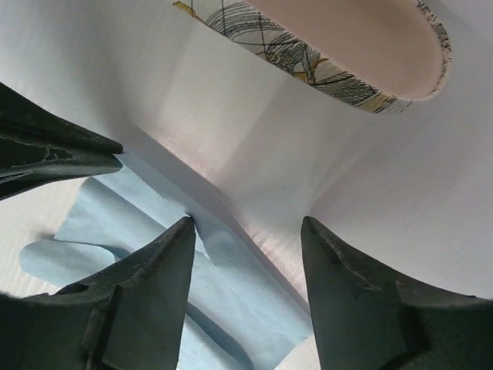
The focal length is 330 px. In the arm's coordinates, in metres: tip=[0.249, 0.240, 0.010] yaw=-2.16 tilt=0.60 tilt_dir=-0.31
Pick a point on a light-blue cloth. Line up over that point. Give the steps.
Light-blue cloth: pixel (247, 321)
Where the gripper would land: (250, 217)
Offset right in the picture: about -0.001 m
Offset up in the picture: about -0.058 m
Picture right, in the arm's axes = (cos(yaw), sin(yaw)) = (cos(-2.16), sin(-2.16)) = (-0.556, -0.831)
Picture up, in the arm's axes = (-sin(yaw), cos(yaw)) = (0.831, -0.556)
Move = offset right * picture right + offset up * picture up = -0.001 * (-0.556, -0.831) + (-0.058) * (0.831, -0.556) = (-0.048, 0.033) m
Goal = tip + move = (0.249, 0.240) + (-0.048, 0.033) = (0.201, 0.273) m
Distance to move = sqrt((-0.048)^2 + 0.033^2) = 0.058 m
Lined up before moving (within 0.02 m)? 0.058 >= 0.02, so no
